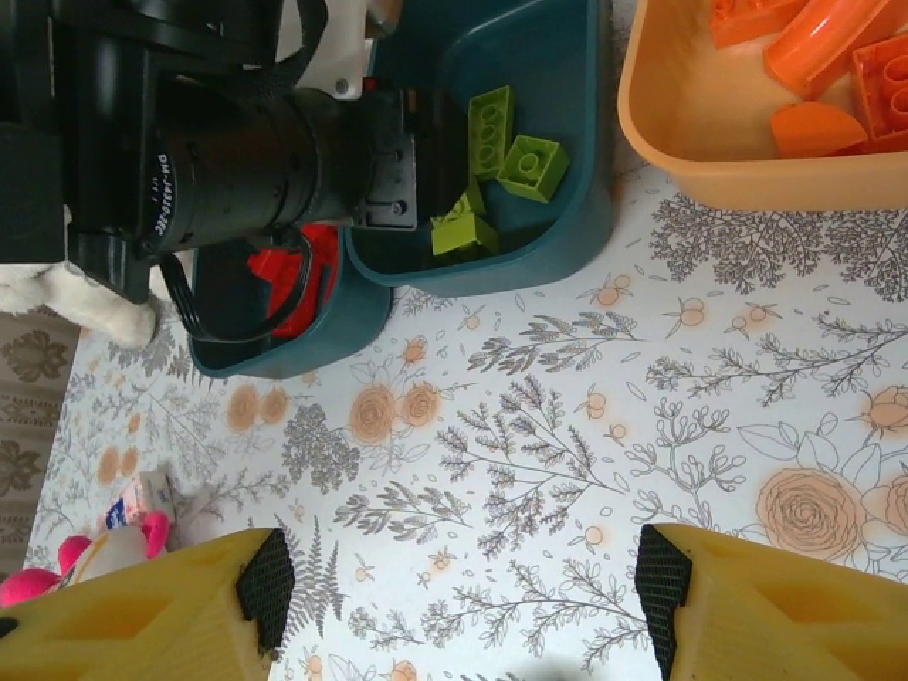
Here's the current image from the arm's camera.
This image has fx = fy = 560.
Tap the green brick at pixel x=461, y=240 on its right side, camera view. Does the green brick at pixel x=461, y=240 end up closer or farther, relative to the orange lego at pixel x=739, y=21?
farther
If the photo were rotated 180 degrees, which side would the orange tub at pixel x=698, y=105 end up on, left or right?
left
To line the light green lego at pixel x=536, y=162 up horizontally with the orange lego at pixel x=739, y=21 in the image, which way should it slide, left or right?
right
